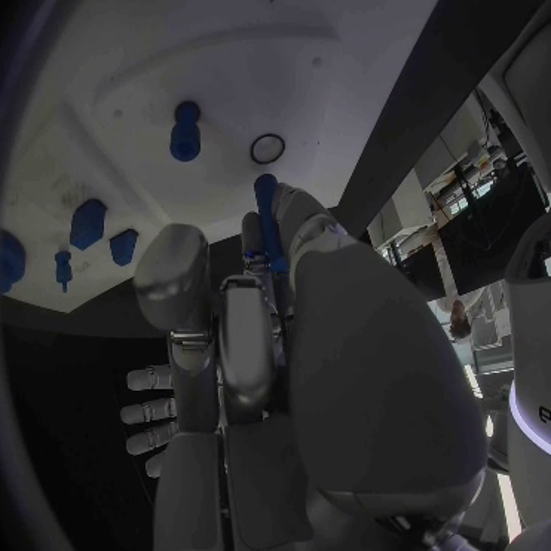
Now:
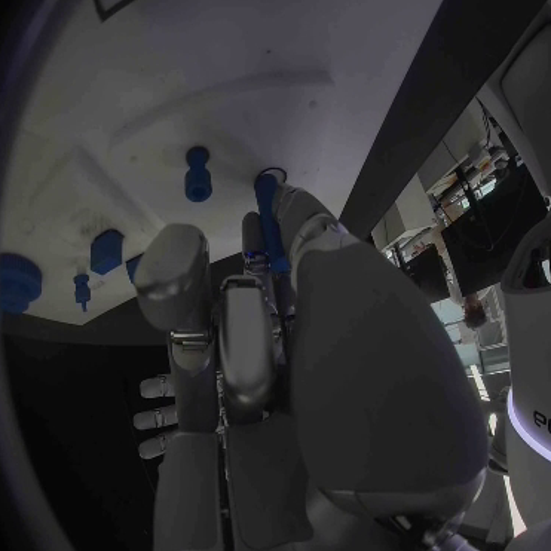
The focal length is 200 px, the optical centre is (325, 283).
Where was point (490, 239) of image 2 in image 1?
[488, 239]
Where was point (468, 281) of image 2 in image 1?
[465, 281]
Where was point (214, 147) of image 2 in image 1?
[206, 104]
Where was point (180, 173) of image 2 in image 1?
[167, 130]
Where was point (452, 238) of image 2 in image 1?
[449, 237]
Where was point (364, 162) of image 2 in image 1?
[367, 141]
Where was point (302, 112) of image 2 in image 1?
[304, 71]
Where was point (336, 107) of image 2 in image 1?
[340, 72]
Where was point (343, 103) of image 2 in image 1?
[348, 68]
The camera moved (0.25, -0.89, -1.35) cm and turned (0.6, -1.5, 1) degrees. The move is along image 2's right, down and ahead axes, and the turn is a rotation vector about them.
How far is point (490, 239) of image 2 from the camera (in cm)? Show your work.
Match in image 1: (488, 239)
Lens distortion: too large to triangulate
Estimated depth ≈ 75.1 cm
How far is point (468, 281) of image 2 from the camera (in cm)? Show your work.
Match in image 1: (465, 281)
Lens distortion: too large to triangulate
Estimated depth ≈ 94.6 cm
